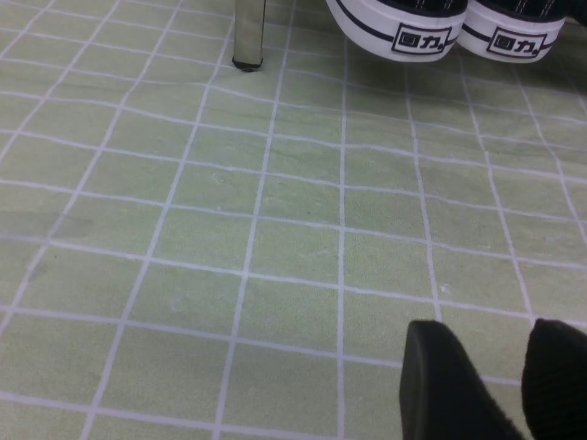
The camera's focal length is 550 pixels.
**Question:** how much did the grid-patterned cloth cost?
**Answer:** i can't tell its price from the photo.

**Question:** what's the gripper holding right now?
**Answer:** nothing, it's empty

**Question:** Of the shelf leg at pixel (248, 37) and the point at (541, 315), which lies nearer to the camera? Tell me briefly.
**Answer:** It looks like the point at (541, 315) is nearer.

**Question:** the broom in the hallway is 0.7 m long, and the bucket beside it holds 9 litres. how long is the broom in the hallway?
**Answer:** 0.7 m

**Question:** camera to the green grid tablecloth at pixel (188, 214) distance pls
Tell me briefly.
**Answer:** Looks like 29.4 cm.

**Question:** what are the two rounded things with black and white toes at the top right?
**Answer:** they look like the toes of a pair of shoes with white rubber fronts.

